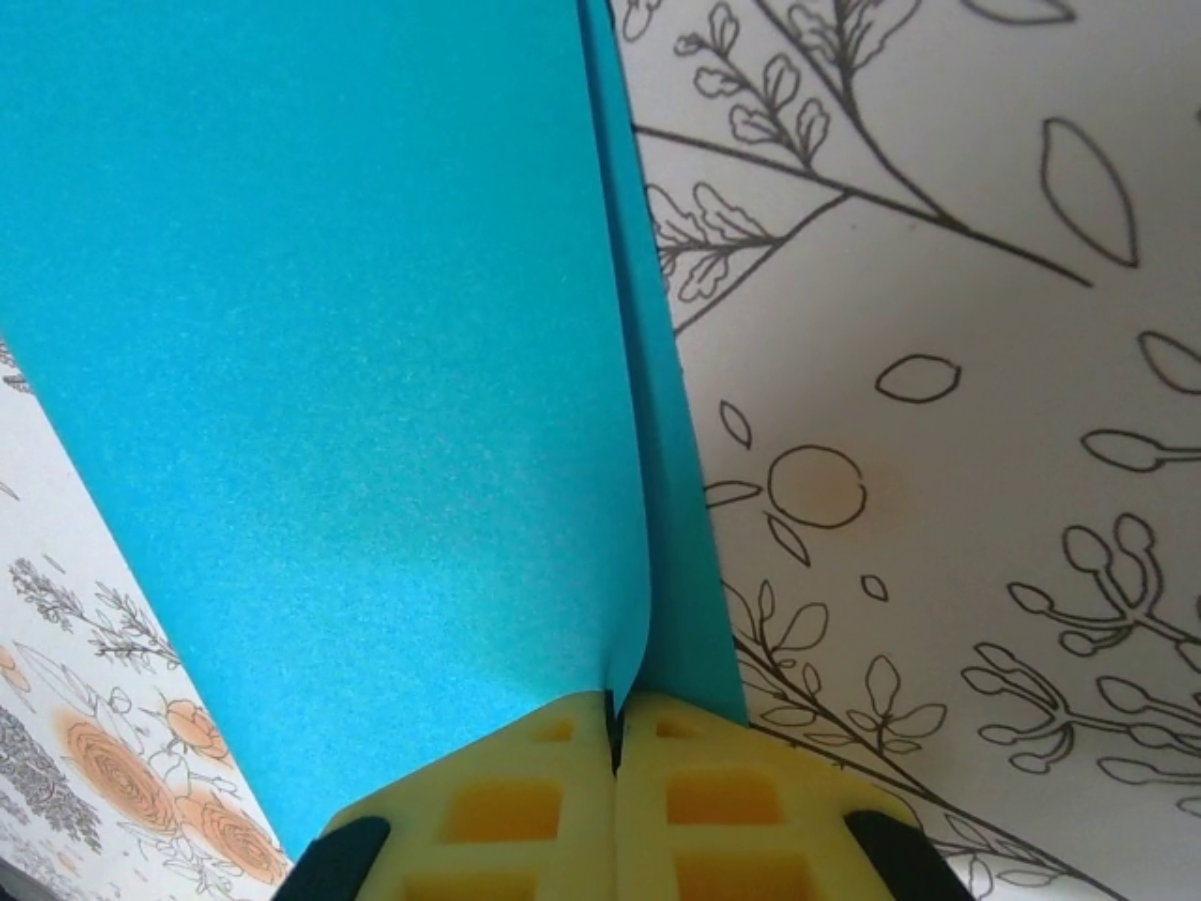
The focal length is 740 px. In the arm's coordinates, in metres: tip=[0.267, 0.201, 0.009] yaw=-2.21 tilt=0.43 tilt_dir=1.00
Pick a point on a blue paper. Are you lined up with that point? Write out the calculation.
Blue paper: at (310, 323)
Going straight down, the gripper lands at: (620, 720)
Error right in the picture ≈ -0.038 m
Error up in the picture ≈ 0.049 m
Picture right, in the arm's axes = (cos(yaw), sin(yaw)) = (cos(-2.21), sin(-2.21)) = (-0.597, -0.803)
Picture up, in the arm's axes = (-sin(yaw), cos(yaw)) = (0.803, -0.597)
Move = error right × picture right + error up × picture up = -0.038 × (-0.597, -0.803) + 0.049 × (0.803, -0.597) = (0.062, 0.001) m
New position = tip + move = (0.267, 0.201) + (0.062, 0.001) = (0.329, 0.202) m
Distance to move = √(0.062² + 0.001²) = 0.062 m
Lined up (within 0.02 m)? 0.062 ≥ 0.02, so no
